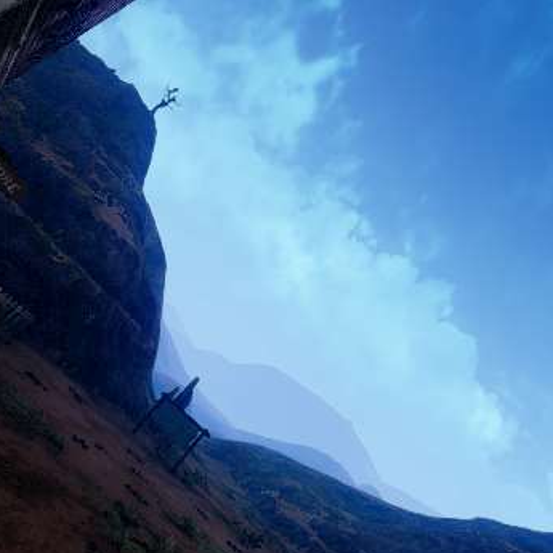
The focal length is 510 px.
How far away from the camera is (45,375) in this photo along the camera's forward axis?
61.1 feet

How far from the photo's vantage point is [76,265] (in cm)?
2649

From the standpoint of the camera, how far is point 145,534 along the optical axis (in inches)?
447

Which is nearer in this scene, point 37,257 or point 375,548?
point 37,257

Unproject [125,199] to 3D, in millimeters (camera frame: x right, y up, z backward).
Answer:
(-11233, 6072, -39880)

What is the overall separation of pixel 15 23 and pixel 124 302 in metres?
24.0

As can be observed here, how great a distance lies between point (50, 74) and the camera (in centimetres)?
4321

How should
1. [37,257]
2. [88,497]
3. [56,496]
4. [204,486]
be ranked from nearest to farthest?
[56,496], [88,497], [37,257], [204,486]

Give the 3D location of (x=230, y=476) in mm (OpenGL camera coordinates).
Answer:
(-3945, -18096, -49834)

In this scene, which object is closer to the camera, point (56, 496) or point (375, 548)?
point (56, 496)

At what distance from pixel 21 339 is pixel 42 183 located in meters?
10.9

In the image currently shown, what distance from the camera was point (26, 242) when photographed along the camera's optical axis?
23.6 metres

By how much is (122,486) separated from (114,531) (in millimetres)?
4103

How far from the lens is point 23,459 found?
378 inches

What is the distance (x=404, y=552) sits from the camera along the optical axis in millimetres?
38453

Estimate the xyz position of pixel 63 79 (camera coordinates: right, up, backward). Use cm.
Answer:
(-1797, 1705, -4431)

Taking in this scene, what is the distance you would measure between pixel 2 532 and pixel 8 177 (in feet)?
14.2

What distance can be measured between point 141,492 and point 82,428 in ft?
9.14

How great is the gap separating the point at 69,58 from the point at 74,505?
157ft

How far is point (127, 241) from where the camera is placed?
106ft

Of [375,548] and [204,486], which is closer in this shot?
[204,486]

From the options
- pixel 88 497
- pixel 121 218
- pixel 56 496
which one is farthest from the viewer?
pixel 121 218

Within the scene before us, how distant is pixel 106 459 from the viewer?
14.9 m
